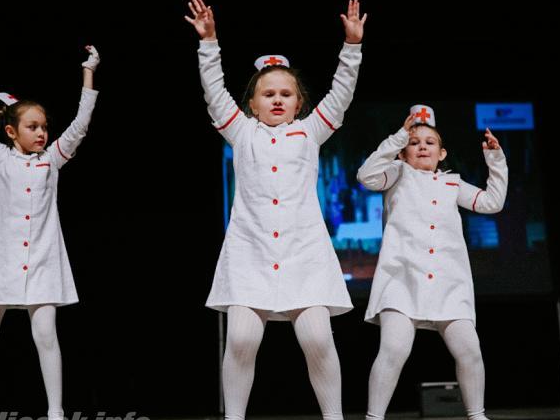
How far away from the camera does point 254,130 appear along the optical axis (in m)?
2.81

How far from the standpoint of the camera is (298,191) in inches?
107

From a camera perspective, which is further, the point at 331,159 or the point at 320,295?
the point at 331,159

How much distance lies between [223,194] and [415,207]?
267cm

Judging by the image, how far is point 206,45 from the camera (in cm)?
273

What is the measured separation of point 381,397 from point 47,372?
1.17 meters

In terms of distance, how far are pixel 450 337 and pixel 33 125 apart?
5.47 feet

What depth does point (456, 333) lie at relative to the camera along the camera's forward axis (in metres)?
3.07

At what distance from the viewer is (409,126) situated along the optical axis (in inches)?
119

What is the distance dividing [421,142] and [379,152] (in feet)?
1.10

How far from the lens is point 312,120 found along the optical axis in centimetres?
283

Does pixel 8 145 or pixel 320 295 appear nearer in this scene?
pixel 320 295

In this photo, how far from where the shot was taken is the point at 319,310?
8.56ft

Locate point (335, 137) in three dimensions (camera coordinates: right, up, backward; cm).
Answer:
(32, 42, -566)

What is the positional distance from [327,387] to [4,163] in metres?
1.55

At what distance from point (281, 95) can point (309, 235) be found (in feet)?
1.44

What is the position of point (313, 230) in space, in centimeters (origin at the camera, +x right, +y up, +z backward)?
(9, -6, -269)

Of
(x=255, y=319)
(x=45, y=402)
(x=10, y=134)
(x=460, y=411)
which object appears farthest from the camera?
(x=45, y=402)

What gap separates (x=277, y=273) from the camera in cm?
261

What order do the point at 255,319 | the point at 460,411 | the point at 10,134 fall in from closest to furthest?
1. the point at 255,319
2. the point at 10,134
3. the point at 460,411

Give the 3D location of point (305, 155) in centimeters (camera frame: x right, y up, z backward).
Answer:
(7, 16, -278)

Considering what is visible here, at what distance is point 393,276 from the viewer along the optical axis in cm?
310

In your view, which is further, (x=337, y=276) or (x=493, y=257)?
(x=493, y=257)
